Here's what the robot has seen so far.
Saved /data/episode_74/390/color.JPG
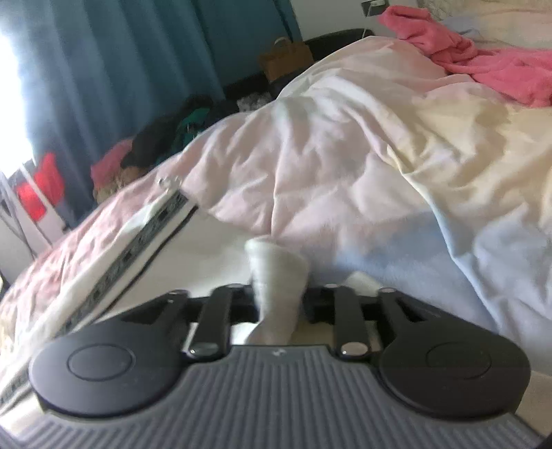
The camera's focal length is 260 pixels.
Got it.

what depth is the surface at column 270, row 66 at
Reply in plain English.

The surface at column 270, row 66 sits 114.1cm from the camera.

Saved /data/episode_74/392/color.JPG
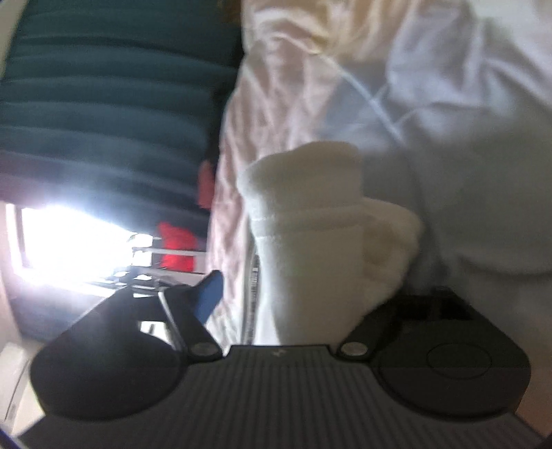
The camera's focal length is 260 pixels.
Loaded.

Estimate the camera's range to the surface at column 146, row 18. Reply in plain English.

From where the picture was taken, the surface at column 146, row 18 is about 104.6cm away.

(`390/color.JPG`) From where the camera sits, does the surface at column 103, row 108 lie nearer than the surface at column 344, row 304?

No.

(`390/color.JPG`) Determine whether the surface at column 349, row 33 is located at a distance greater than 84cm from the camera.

Yes.

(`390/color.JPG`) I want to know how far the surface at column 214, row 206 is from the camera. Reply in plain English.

Looking through the camera, the surface at column 214, row 206 is about 22.9cm away.

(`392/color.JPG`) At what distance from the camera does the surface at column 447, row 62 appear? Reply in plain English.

The z-distance from the camera to the surface at column 447, row 62 is 9.0cm.

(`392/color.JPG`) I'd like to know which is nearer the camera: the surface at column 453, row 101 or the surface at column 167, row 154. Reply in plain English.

From the camera's viewpoint, the closer of the surface at column 453, row 101 and the surface at column 167, row 154 is the surface at column 453, row 101.

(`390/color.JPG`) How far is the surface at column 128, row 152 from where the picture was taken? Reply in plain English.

Relative to the camera, the surface at column 128, row 152 sits at a depth of 97.4cm.

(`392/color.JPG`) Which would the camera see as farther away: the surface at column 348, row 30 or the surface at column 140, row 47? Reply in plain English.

Checking the surface at column 348, row 30 against the surface at column 140, row 47, the farther from the camera turns out to be the surface at column 140, row 47.

